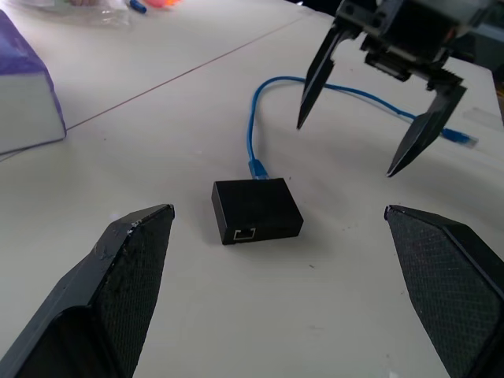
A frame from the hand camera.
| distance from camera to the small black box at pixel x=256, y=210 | 19.1 centimetres |
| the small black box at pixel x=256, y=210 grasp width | 5.2 centimetres |
